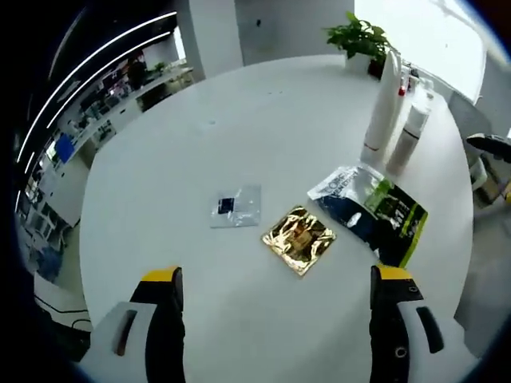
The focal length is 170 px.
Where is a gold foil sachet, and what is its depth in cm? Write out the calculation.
Position in the image: (299, 239)
Edge pixels: (279, 221), (319, 256)
Apparent size = √((319 − 279)² + (256 − 221)²) = 53 px
Real size ≈ 6.1 cm
Distance = focal length × real size / apparent size = 170 × 6.1 / 53 = 19.6 cm
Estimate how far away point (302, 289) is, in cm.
15.1
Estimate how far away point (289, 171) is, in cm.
24.3
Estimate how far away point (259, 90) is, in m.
0.462
